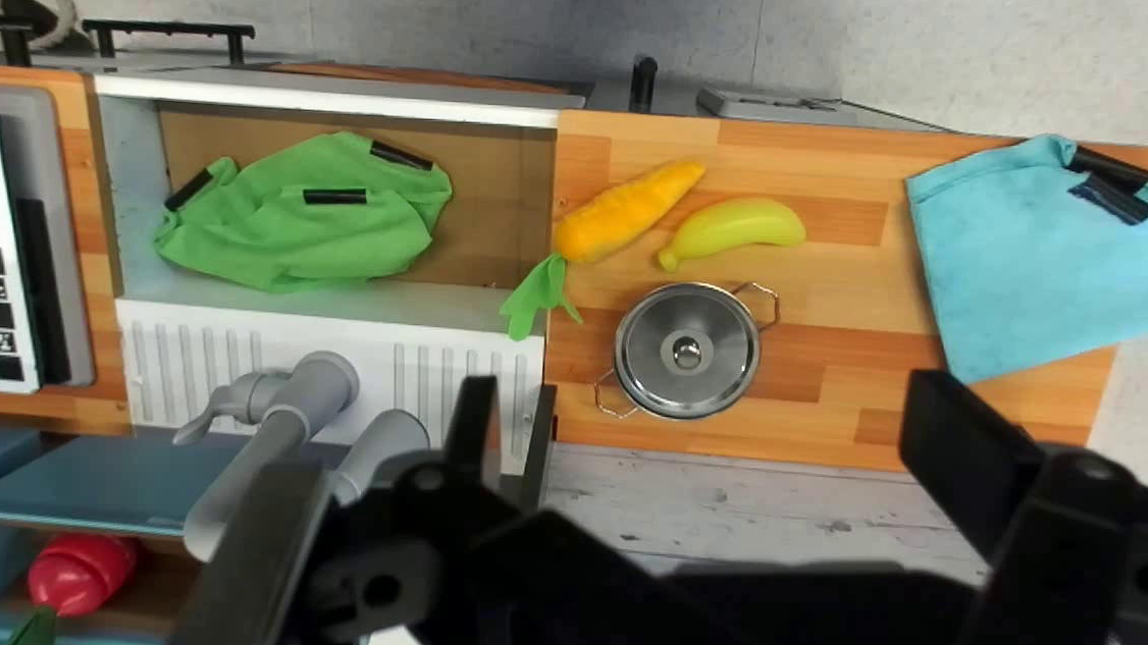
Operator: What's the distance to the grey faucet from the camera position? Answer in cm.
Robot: The grey faucet appears at a camera distance of 53.4 centimetres.
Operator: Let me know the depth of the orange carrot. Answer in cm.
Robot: From the lens, the orange carrot is about 48.3 centimetres away.
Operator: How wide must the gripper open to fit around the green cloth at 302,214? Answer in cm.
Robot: The green cloth at 302,214 is approximately 11.0 centimetres in width.
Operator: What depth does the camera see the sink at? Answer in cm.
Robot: In this image, the depth of the sink is roughly 60.9 centimetres.
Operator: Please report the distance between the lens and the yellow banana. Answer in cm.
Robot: The yellow banana appears at a camera distance of 48.9 centimetres.
